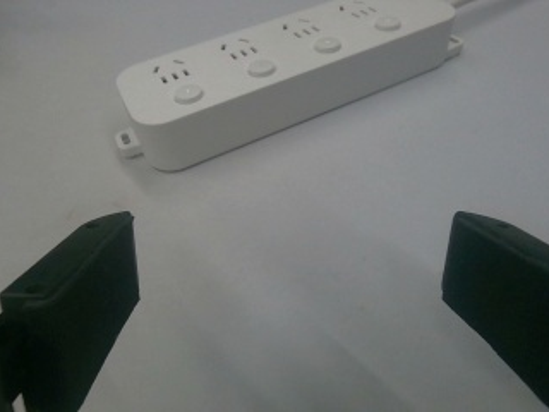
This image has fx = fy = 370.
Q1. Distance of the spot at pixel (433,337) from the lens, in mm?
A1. It's roughly 135 mm from the lens.

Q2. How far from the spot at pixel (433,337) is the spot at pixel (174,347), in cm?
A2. I get 9.3 cm.

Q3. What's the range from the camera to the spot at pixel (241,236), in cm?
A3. I'd say 16.8 cm.

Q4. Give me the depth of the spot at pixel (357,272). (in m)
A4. The camera is 0.154 m from the spot at pixel (357,272).

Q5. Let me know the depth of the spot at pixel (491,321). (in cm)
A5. The spot at pixel (491,321) sits about 8.3 cm away.

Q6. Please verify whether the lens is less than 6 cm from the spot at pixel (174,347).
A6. No

